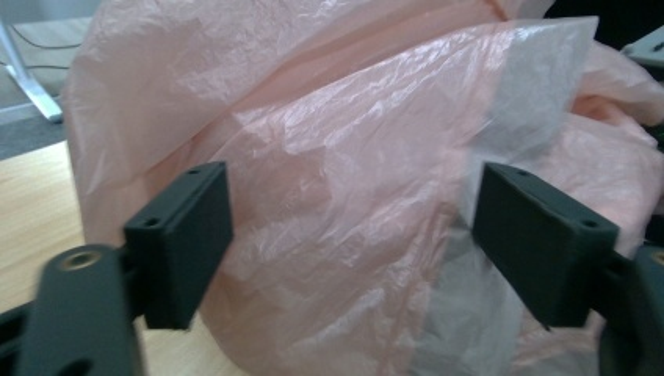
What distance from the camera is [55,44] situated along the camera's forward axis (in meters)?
1.789

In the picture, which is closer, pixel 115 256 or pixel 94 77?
pixel 115 256

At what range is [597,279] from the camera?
0.241 feet

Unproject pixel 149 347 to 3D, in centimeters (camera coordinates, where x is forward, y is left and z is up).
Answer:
(29.4, 15.8, -14.0)

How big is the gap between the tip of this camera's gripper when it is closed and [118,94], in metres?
0.109

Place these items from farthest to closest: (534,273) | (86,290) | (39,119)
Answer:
(39,119) > (534,273) > (86,290)

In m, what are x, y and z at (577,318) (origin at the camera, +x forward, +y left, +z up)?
(0.077, -0.057, -0.030)

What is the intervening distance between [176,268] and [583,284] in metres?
0.090

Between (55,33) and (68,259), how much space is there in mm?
2477

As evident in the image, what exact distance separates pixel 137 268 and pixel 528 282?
3.69 inches

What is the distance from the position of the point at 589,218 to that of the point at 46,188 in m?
0.505

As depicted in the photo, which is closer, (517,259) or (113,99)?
(517,259)

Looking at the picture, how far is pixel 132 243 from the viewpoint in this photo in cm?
7.3

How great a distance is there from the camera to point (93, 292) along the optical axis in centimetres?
6.0

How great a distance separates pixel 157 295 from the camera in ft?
0.249

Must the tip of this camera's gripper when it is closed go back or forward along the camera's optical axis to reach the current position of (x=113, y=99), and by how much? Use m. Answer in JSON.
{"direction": "forward", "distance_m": 0.023}

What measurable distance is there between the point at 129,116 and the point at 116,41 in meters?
0.029

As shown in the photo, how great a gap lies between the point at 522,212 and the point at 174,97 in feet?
0.426

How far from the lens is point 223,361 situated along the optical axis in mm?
296

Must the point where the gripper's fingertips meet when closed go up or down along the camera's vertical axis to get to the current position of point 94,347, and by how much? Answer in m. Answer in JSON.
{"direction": "down", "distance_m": 0.017}

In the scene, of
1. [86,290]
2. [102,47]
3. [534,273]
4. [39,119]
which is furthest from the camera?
[39,119]

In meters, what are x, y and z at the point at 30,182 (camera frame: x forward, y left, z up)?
(0.397, 0.354, 0.005)

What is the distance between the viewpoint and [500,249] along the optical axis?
9.8 centimetres

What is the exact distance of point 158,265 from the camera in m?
0.074

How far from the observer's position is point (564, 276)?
7.4 cm

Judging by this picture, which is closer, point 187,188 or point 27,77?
point 187,188

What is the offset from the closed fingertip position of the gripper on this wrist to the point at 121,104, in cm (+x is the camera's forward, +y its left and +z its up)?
(2.4, 9.5, 4.0)
